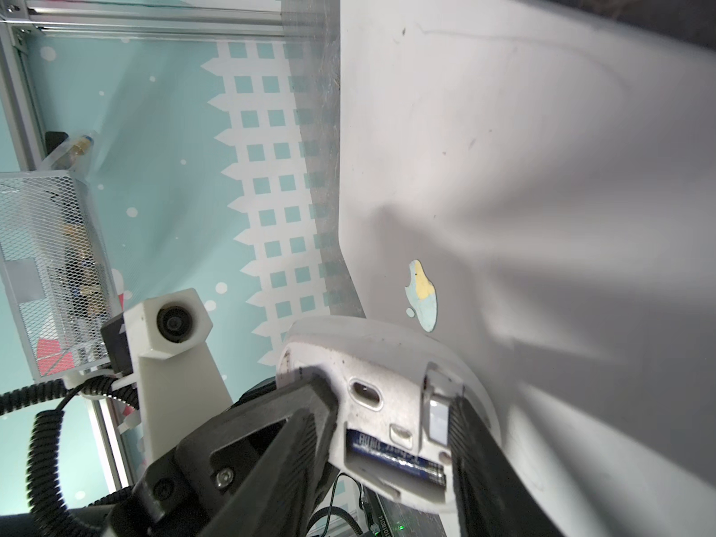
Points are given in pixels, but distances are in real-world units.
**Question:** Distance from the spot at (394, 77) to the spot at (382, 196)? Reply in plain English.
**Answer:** Between the spot at (382, 196) and the spot at (394, 77), the distance is 6 centimetres.

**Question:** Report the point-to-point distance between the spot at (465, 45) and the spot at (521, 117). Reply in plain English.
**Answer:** The actual distance between the spot at (465, 45) and the spot at (521, 117) is close to 3 centimetres.

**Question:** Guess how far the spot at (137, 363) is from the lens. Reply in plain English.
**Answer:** From the viewpoint of this photo, the spot at (137, 363) is 17 centimetres away.

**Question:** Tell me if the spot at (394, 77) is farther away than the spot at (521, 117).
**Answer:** Yep

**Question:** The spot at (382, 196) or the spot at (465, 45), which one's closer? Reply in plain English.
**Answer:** The nearer to the camera, of the spot at (465, 45) and the spot at (382, 196), is the spot at (465, 45).

